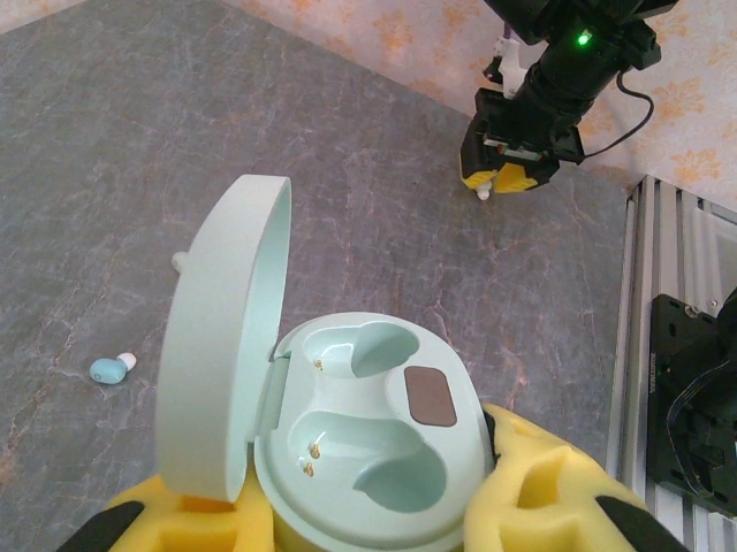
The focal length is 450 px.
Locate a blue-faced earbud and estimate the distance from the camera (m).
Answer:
[111,368], 0.296 m

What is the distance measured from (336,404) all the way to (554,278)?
0.420 meters

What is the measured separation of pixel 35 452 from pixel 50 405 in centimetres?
2.9

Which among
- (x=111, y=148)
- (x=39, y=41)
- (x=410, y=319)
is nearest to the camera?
(x=410, y=319)

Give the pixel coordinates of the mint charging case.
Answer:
(369,427)

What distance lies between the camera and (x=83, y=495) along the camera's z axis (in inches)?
10.38

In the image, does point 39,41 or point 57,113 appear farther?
point 39,41

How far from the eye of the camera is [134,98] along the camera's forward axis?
0.468 m

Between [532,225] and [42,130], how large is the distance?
1.623 feet

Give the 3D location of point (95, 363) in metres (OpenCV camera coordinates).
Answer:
(-0.176, 0.057, 0.296)

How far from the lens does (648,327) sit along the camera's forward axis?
44.1cm

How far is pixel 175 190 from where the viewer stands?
16.13 inches

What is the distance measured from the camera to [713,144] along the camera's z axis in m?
0.545

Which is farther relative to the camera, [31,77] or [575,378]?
[31,77]

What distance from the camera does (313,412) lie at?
0.255ft

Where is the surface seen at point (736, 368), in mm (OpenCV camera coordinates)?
(273, 67, 328)

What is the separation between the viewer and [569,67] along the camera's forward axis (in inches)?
13.37

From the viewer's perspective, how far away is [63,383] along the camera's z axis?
0.296 metres

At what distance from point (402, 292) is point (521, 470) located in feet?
1.096
